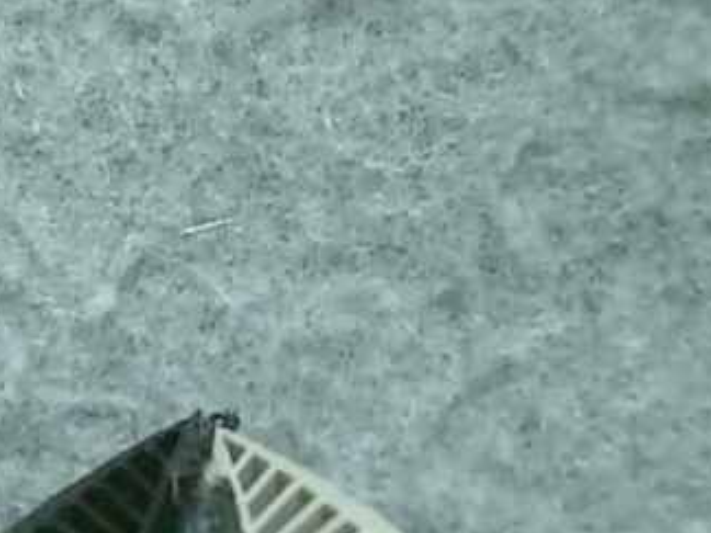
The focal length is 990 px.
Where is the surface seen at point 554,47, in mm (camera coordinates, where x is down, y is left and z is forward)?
(-30, -27, 142)

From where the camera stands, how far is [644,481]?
0.13 metres

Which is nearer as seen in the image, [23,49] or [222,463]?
[222,463]

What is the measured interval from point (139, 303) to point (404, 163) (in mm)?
42

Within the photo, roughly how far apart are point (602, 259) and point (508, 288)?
0.01m

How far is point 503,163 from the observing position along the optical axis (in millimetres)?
140

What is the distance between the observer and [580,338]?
0.447ft

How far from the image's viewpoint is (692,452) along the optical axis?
0.439 feet

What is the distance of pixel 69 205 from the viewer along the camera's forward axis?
0.464 ft

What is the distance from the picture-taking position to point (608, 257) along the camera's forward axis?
0.451 ft

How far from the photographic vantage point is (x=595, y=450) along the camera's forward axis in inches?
5.28

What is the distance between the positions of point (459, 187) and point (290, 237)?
24 millimetres

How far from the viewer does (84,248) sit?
0.460ft

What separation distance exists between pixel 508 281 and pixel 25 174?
0.07 m

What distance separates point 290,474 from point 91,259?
4.7 cm

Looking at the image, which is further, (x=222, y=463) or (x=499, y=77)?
(x=499, y=77)

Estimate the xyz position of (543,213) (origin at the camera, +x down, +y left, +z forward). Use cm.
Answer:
(-0.7, -2.5, 13.9)

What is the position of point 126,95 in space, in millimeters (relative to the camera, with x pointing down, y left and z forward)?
(-25, 34, 143)

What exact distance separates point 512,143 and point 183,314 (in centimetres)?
5.1

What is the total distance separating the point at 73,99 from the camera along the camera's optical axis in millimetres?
144
